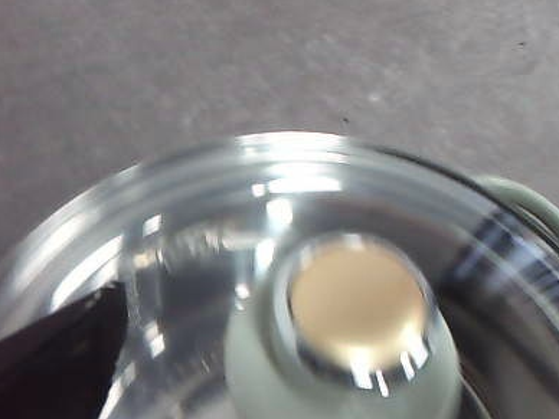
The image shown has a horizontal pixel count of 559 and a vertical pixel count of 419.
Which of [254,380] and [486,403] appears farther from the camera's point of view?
[486,403]

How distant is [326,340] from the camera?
17.6cm

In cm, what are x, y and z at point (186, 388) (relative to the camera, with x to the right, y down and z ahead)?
(-4.1, 8.0, 30.7)

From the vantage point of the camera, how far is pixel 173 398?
1.000ft

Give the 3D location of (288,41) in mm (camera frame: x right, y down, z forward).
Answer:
(8, -150, 575)

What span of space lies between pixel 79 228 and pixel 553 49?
509 mm

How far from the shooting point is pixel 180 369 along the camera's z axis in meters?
0.301

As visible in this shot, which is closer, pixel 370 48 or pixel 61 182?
pixel 61 182

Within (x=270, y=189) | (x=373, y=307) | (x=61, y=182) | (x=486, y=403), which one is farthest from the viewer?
(x=61, y=182)

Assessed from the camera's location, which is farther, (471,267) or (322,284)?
(471,267)

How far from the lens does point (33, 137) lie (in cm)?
47.7

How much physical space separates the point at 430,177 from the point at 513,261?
2.06 inches

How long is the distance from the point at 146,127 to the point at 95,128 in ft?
0.113

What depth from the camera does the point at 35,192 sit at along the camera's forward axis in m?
0.445

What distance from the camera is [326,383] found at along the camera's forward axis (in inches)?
7.12

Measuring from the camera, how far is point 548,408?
0.895ft

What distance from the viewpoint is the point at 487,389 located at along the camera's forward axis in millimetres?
315

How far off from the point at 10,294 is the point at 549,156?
41.3 cm

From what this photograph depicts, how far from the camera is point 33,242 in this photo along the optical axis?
0.254 m

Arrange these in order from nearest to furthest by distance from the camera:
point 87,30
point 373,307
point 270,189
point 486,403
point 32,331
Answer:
point 32,331 → point 373,307 → point 270,189 → point 486,403 → point 87,30

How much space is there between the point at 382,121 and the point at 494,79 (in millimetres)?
128

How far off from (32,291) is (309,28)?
16.39 inches

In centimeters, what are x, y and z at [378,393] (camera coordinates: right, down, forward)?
(2.7, 5.0, 17.9)
